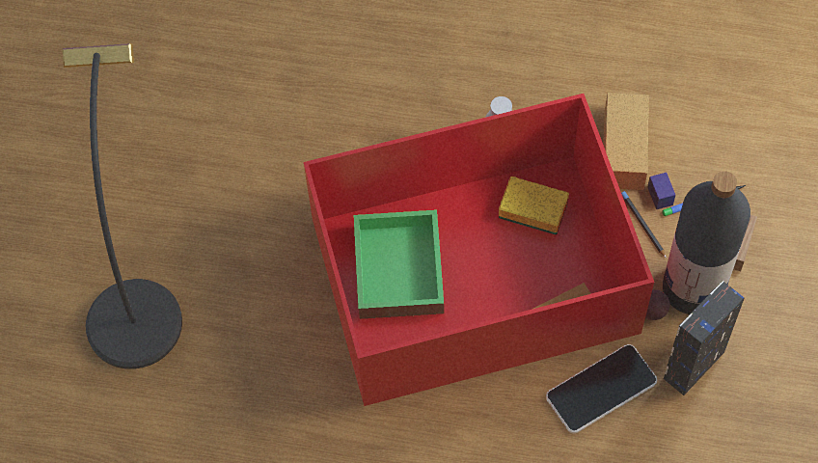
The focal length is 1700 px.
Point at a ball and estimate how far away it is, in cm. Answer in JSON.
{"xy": [658, 306], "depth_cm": 235.0}
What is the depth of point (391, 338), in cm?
237.8
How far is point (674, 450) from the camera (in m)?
2.297
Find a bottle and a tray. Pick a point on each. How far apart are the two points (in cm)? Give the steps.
Bottle: pixel (705, 241), depth ≈ 218.8 cm
Tray: pixel (398, 264), depth ≈ 242.6 cm
Gap in the image plane ≈ 39.7 cm
Depth gap = 242.6 − 218.8 = 23.8 cm
Distance = √(gap in the image plane² + depth gap²) = √(39.7² + 23.8²) = 46.3 cm
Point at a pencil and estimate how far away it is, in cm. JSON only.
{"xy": [642, 223], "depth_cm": 244.5}
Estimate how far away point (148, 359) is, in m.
2.356
